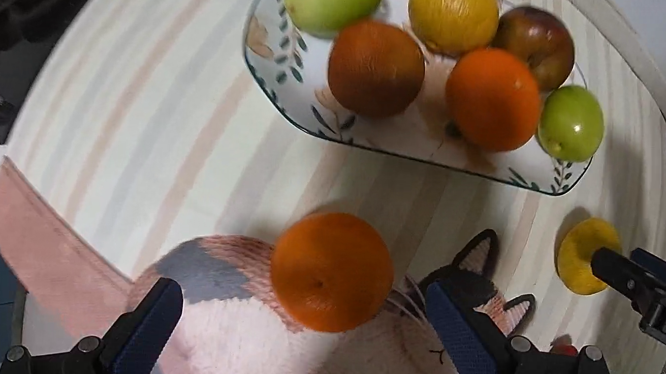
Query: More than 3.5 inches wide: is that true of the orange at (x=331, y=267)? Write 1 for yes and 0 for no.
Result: 0
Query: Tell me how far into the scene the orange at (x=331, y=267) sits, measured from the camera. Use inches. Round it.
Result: 5
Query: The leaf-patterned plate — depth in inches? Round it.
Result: 7
